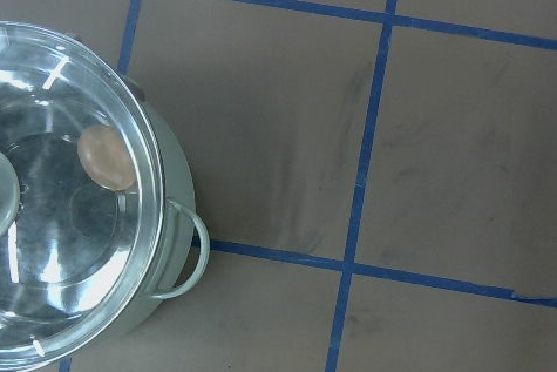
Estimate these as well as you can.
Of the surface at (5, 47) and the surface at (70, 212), the surface at (70, 212) is lower.
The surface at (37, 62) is 0.12 m above the table.
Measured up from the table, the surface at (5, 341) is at 0.11 m.
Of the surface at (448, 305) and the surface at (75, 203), the surface at (448, 305) is lower.
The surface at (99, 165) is 0.08 m above the table.
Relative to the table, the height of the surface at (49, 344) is 0.13 m.
